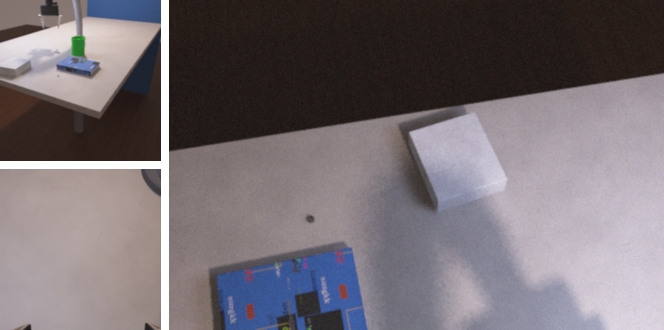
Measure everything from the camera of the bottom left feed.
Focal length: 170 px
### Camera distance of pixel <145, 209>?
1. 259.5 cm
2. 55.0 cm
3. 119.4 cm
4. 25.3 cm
4

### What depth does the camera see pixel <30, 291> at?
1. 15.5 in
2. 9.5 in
2

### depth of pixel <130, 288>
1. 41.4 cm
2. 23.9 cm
2

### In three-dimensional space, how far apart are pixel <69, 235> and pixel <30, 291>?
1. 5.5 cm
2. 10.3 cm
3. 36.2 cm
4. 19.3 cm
2

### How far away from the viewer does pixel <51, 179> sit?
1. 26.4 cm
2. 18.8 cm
1

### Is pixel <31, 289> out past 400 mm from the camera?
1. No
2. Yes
1

